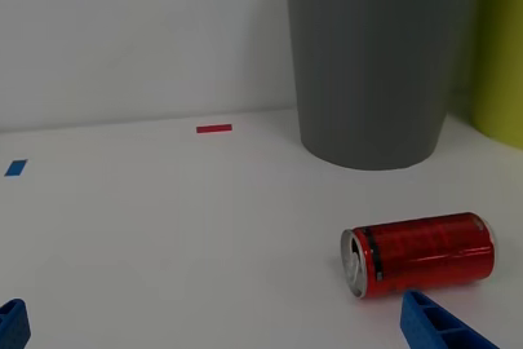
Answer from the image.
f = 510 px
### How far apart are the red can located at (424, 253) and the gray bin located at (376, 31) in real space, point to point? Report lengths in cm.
20.3 centimeters

